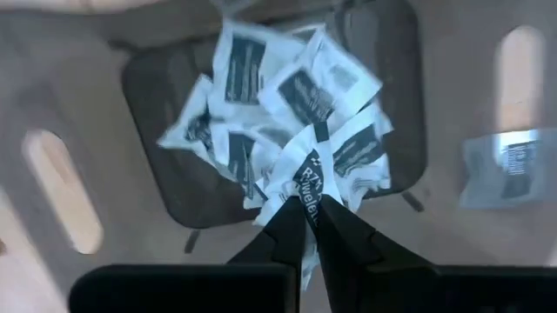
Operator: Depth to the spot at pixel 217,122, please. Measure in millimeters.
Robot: 150 mm
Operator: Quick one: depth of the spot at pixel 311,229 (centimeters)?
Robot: 10.3 cm
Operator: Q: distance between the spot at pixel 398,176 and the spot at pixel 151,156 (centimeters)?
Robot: 15.9 cm
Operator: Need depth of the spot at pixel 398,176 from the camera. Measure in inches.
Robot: 7.2 in
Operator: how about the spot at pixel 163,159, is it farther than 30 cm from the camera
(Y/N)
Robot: N
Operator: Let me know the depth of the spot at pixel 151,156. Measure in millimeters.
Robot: 177 mm
